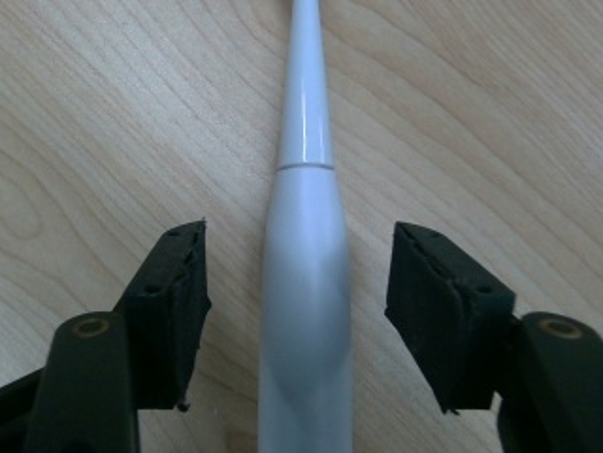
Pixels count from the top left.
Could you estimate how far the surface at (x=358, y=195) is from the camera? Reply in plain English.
From where the picture was taken, the surface at (x=358, y=195) is about 13.0 centimeters away.

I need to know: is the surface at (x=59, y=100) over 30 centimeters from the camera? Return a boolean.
False

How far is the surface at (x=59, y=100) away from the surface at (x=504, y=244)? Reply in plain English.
The distance separating the surface at (x=59, y=100) and the surface at (x=504, y=244) is roughly 14.5 centimeters.

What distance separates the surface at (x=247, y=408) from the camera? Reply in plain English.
The camera is separated from the surface at (x=247, y=408) by 12.0 centimeters.

